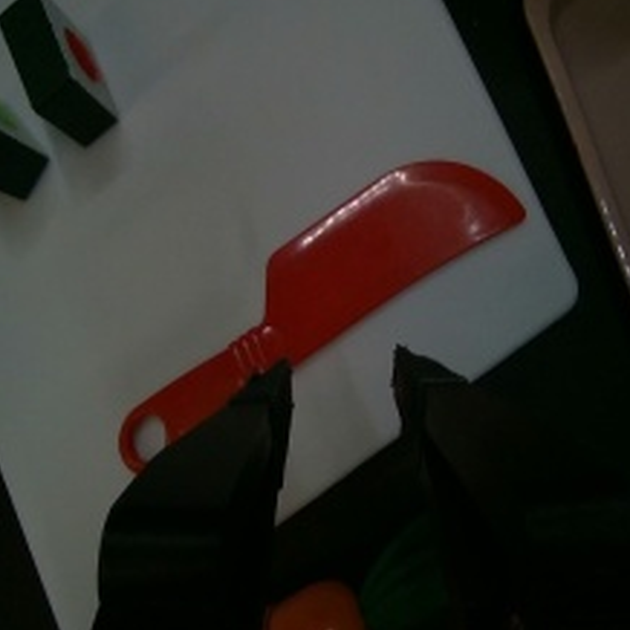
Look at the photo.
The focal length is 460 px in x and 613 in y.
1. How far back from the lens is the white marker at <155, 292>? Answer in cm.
Can't see any white marker.
2. How far away from the viewer does point <96, 394> sit? Answer in cm.
About 21.2cm.
